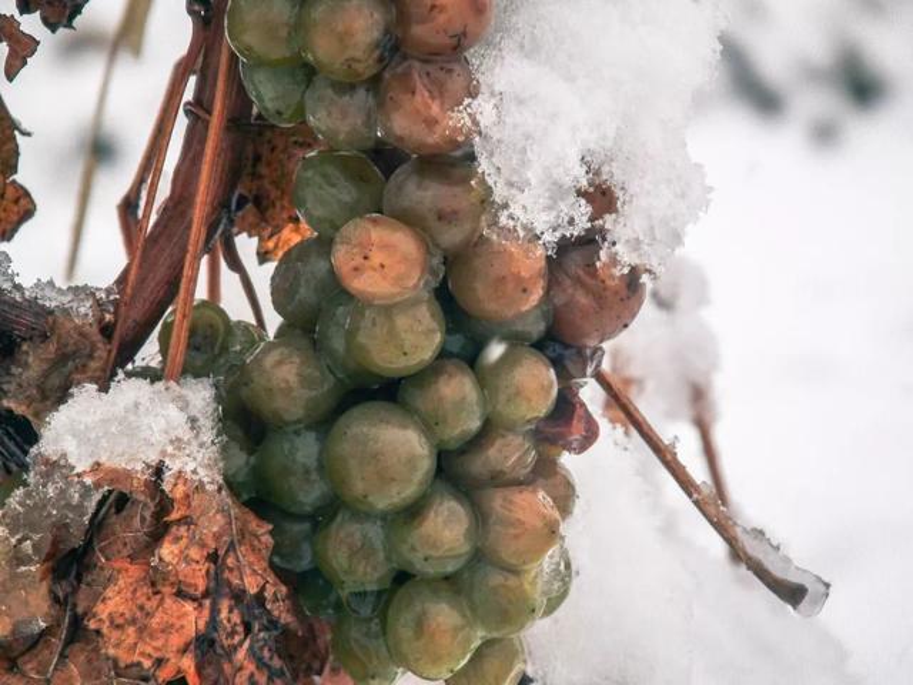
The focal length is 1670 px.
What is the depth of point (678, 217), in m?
0.216
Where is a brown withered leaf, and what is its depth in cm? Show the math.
Position in the image: (273, 189)
Endpoints: (263, 261), (278, 127)
Size in the image = √((278 − 263)² + (261 − 127)²) = 135 px
Actual size ≈ 2.0 cm
Distance = focal length × actual size ÷ size in the image = 1670 × 2.0 ÷ 135 = 24.7 cm
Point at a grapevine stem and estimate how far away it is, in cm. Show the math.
Position in the image: (200, 220)
Endpoints: (171, 380), (226, 43)
Size in the image = √((226 − 171)² + (380 − 43)²) = 341 px
Actual size ≈ 4.5 cm
Distance = focal length × actual size ÷ size in the image = 1670 × 4.5 ÷ 341 = 22.0 cm
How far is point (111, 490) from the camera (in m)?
0.211
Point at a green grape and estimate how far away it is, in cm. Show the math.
Position in the image: (378, 458)
Endpoints: (341, 415), (415, 500)
Size in the image = √((415 − 341)² + (500 − 415)²) = 113 px
Actual size ≈ 1.4 cm
Distance = focal length × actual size ÷ size in the image = 1670 × 1.4 ÷ 113 = 20.7 cm
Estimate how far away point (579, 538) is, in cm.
27.2
